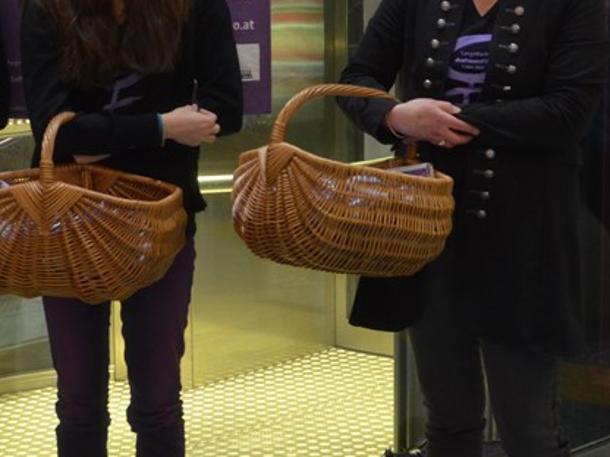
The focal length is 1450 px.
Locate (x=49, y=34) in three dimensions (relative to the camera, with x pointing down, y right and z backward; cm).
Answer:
(-37, -49, -274)

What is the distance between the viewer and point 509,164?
8.89ft

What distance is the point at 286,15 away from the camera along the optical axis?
335cm

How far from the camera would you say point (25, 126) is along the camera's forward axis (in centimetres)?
336

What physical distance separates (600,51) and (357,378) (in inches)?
51.1

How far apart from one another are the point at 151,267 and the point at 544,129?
75 centimetres

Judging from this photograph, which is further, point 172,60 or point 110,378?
point 110,378

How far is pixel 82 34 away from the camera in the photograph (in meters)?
2.71

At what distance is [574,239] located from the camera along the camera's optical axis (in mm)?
2777

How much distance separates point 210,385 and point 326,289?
39 centimetres

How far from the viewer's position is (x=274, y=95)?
11.2 ft

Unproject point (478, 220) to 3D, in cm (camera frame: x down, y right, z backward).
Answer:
(-2, 32, -273)

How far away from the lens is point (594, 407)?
4006 mm

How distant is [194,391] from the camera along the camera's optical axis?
367 cm

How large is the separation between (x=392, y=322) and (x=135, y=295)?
502 mm

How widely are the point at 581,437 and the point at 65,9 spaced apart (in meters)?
1.97

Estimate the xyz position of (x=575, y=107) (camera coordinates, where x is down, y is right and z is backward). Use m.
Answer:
(-0.22, 0.49, -2.66)

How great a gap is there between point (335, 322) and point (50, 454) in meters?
0.81

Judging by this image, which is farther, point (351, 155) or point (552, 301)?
point (351, 155)

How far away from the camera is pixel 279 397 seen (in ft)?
12.1

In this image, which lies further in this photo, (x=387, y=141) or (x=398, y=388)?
(x=398, y=388)
